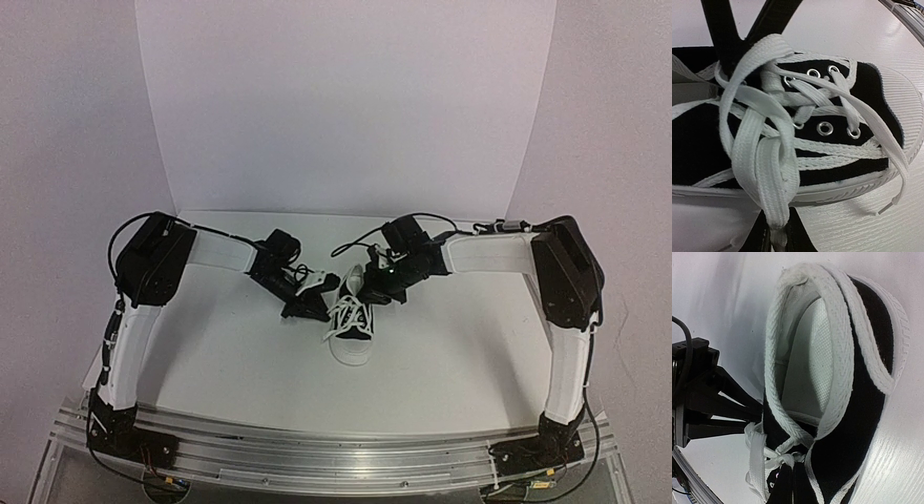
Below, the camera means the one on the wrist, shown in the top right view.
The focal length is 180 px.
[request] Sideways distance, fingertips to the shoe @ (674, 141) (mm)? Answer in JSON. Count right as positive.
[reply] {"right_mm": -43}
